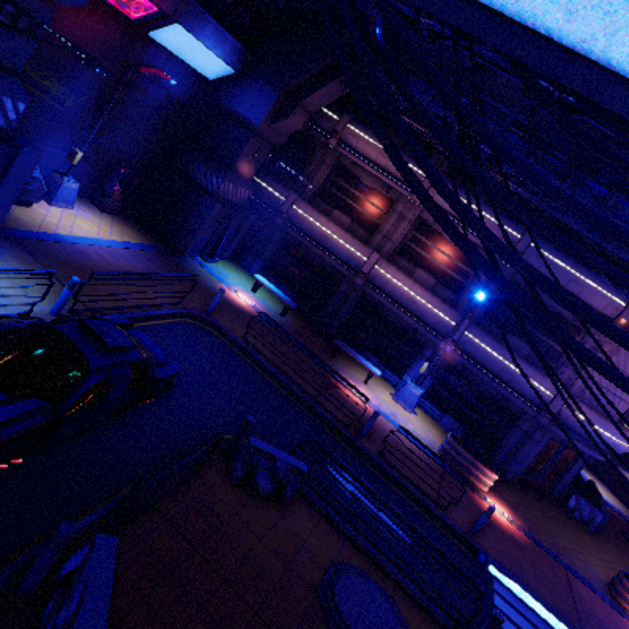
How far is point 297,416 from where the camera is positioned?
16236mm

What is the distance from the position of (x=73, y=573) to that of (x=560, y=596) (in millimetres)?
14953

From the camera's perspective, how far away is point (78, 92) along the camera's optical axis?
55.3 ft

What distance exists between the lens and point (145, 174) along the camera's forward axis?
22.3m

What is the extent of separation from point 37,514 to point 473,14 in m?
8.94

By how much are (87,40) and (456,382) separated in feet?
65.8

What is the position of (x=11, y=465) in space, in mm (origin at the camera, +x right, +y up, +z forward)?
(-4847, -2349, 8699)

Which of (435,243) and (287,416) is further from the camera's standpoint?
(435,243)

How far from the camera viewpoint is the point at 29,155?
12621 mm

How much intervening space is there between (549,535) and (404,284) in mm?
11175

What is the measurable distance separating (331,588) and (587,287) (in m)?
16.0

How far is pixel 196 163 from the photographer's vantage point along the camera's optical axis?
22008 mm

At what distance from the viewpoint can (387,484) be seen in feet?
52.7

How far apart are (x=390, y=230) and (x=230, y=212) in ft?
24.7

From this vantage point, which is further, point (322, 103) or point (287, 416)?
point (322, 103)

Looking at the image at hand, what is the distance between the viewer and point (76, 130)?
58.7 ft

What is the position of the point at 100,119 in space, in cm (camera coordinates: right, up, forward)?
(-763, 703, 1748)

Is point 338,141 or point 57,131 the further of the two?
point 338,141

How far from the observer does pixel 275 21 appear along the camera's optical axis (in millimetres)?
19347

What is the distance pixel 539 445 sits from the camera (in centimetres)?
2257

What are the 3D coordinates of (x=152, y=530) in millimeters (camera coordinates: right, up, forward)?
(-2685, -3508, 9079)

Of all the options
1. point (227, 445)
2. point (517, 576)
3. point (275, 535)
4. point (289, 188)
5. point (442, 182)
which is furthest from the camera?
point (289, 188)

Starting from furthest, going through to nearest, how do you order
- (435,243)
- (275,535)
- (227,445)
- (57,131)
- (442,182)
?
(435,243) → (57,131) → (227,445) → (275,535) → (442,182)
